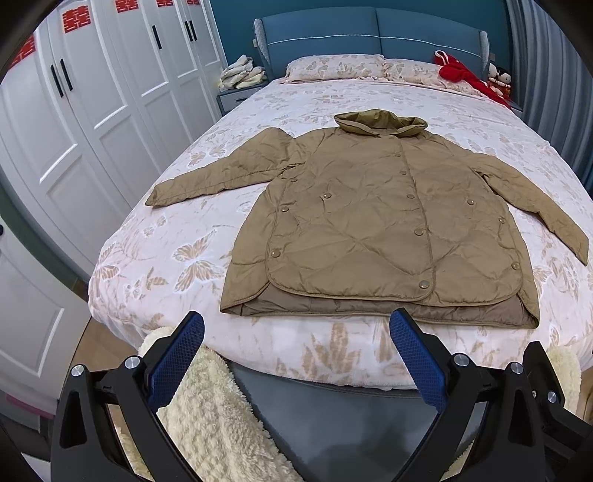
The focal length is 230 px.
- the surface at x=264, y=376 range from camera: 28.1 cm
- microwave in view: False
- proximity winner the bed near x=334, y=345 vs the surface at x=133, y=290: The bed near x=334, y=345
- jacket in frame: True
